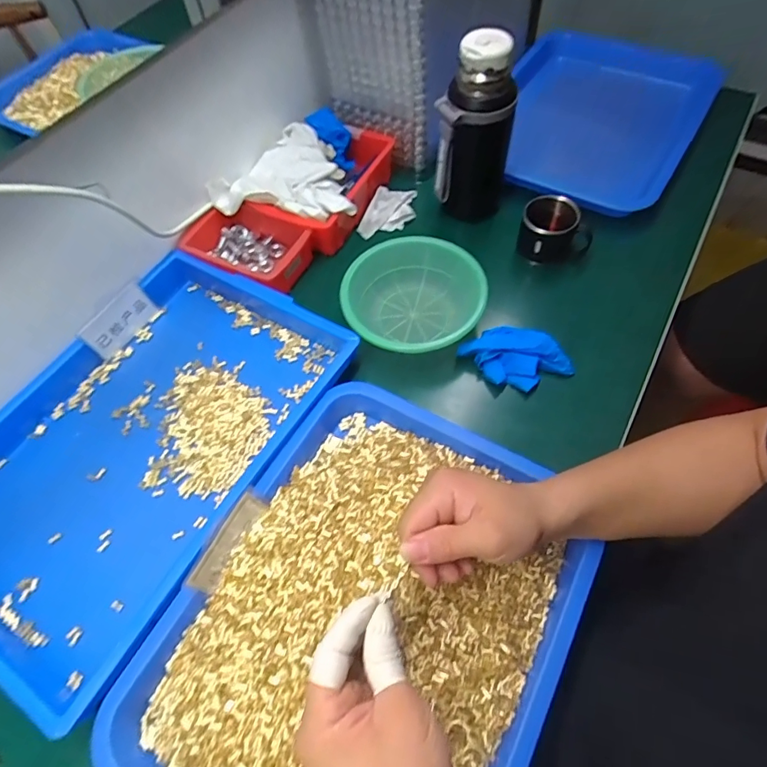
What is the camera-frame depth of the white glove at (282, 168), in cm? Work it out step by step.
Edge pixels: (206, 187), (344, 187)
Actual span across the line of sight ≈ 18.9 cm
Span in pixels = 344 - 206 = 138 px
Focal length ≈ 460 px
Depth = focal length × actual span / span in pixels = 460 × 18.9 / 138 = 63.0 cm
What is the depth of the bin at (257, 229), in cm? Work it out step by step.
Edge pixels: (199, 219), (307, 268)
Actual span across the line of sight ≈ 15.5 cm
Span in pixels = √((307 - 199)² + (268 - 219)²) = 119 px
Depth = focal length × actual span / span in pixels = 460 × 15.5 / 119 = 59.9 cm
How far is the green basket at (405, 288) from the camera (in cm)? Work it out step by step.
Edge pixels: (339, 294), (488, 294)
Actual span across the line of sight ≈ 17.8 cm
Span in pixels = 488 - 339 = 149 px
Depth = focal length × actual span / span in pixels = 460 × 17.8 / 149 = 55.0 cm
